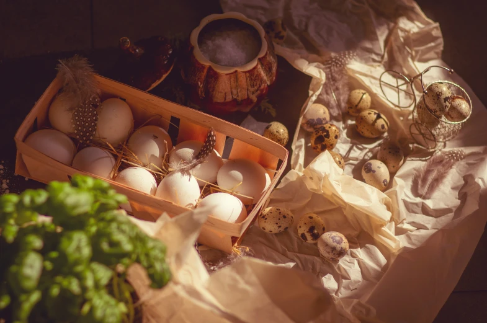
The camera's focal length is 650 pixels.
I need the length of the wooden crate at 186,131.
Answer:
I'd guess 267mm.
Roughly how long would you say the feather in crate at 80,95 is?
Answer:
close to 87mm
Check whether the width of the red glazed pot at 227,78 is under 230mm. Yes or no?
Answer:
Yes
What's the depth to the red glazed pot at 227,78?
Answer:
711mm.
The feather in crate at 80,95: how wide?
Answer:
My estimate is 37mm.
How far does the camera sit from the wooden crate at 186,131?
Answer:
Around 692mm.
